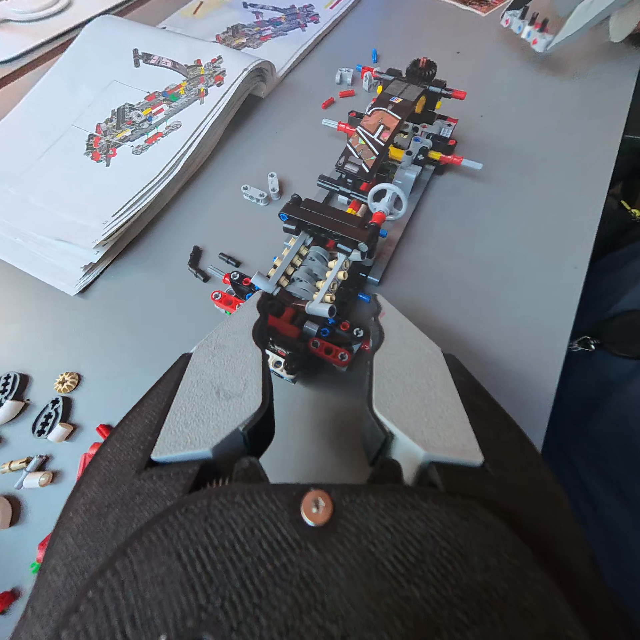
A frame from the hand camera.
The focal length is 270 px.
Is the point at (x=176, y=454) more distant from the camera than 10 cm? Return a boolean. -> false
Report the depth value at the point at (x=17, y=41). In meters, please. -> approximately 0.324 m
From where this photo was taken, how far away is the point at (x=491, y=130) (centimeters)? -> approximately 24.3 cm
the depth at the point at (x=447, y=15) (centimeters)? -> approximately 32.5 cm
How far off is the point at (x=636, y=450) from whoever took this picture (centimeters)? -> approximately 15.0 cm
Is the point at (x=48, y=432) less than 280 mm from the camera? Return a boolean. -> true
